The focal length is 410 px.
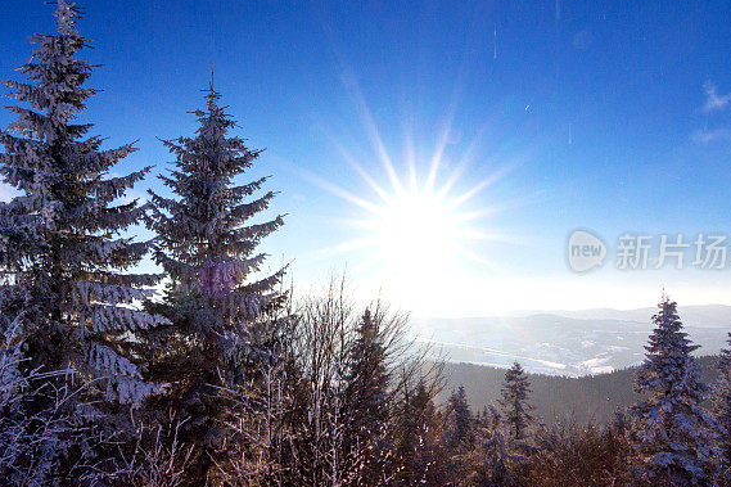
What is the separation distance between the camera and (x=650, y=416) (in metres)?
19.7

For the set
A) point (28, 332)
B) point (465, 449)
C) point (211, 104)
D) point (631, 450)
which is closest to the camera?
point (28, 332)

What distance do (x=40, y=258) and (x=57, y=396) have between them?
3.58 meters

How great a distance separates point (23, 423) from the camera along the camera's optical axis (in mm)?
7828

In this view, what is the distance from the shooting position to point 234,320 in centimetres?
1264

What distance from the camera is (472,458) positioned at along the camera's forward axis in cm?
2512

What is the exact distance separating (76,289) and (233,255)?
15.3ft

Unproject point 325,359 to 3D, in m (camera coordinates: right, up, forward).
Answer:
(-0.96, -2.67, 9.37)

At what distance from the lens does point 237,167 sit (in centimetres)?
1418

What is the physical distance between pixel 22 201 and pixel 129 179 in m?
2.40

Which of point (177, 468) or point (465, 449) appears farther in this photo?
point (465, 449)

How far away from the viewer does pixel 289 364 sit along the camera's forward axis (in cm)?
959

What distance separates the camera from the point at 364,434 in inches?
425

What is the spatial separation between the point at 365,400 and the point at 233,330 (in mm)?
4528

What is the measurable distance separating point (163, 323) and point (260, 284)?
355 cm

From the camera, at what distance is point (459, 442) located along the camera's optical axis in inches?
1260

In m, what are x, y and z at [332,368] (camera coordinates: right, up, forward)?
(-0.82, -2.89, 9.43)

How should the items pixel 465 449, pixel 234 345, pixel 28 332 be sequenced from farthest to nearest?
pixel 465 449
pixel 234 345
pixel 28 332

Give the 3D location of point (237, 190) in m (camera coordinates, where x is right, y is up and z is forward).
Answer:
(-4.42, 1.75, 13.76)

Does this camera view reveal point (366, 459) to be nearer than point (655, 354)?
Yes

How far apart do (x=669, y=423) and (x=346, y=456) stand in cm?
1877

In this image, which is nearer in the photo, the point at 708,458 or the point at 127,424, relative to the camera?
the point at 127,424

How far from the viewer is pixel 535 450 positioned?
34.3 meters
